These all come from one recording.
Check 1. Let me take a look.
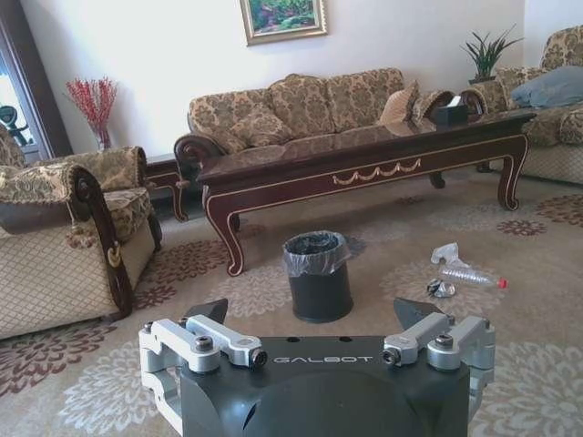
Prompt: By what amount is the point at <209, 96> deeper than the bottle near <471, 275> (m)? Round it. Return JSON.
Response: {"estimate_m": 1.9}

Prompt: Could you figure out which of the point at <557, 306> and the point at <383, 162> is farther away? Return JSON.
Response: {"estimate": "point at <383, 162>"}

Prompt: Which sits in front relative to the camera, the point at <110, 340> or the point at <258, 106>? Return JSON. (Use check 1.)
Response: {"estimate": "point at <110, 340>"}

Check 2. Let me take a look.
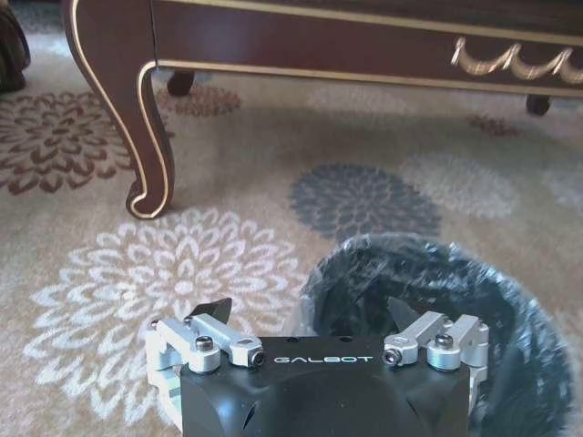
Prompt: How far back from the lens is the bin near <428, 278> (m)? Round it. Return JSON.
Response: {"estimate_m": 0.4}

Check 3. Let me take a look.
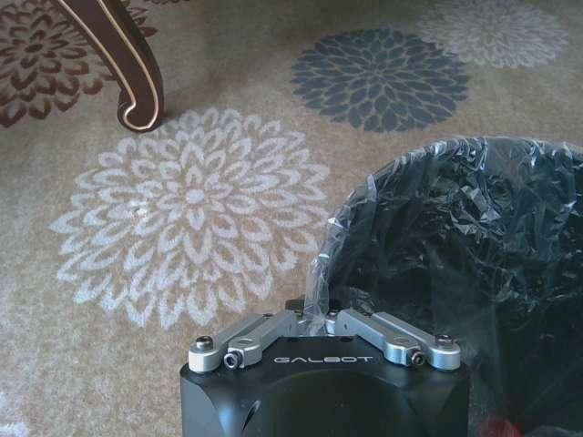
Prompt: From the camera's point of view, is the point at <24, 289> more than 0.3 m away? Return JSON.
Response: {"estimate": true}

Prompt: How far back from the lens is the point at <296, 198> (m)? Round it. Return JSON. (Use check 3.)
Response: {"estimate_m": 0.6}

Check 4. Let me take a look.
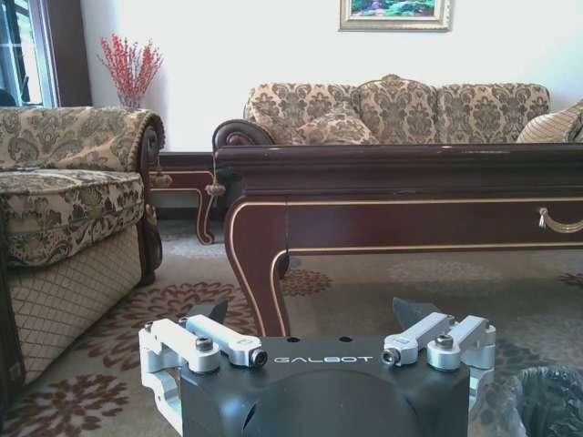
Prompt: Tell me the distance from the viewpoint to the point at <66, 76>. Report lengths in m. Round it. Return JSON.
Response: {"estimate_m": 2.3}

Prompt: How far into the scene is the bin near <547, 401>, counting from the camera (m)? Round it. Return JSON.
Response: {"estimate_m": 0.4}

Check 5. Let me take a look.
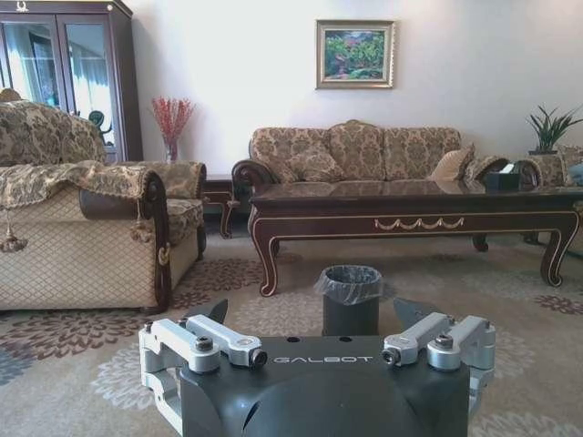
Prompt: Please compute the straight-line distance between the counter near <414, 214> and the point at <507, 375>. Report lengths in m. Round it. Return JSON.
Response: {"estimate_m": 0.8}

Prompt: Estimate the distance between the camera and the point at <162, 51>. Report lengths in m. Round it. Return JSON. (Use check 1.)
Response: {"estimate_m": 3.2}

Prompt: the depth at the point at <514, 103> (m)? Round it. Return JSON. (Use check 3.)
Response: {"estimate_m": 0.7}

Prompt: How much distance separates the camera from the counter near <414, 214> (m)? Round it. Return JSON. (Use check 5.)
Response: {"estimate_m": 1.8}

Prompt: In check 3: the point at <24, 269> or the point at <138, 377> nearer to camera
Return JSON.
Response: {"estimate": "point at <138, 377>"}

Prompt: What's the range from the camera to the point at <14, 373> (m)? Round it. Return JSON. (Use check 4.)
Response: {"estimate_m": 0.7}

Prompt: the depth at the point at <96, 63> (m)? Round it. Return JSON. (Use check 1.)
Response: {"estimate_m": 3.2}

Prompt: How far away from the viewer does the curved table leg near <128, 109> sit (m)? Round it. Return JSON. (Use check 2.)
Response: {"estimate_m": 0.6}

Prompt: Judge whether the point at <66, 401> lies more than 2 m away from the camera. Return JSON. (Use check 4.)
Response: {"estimate": false}

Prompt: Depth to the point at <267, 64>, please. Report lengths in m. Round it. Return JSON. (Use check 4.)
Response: {"estimate_m": 2.6}

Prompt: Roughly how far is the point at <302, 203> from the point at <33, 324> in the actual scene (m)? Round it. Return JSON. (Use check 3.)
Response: {"estimate_m": 0.4}

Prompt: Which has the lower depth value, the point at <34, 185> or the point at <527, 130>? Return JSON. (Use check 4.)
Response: {"estimate": "point at <34, 185>"}

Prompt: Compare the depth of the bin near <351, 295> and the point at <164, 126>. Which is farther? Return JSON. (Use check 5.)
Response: {"estimate": "point at <164, 126>"}

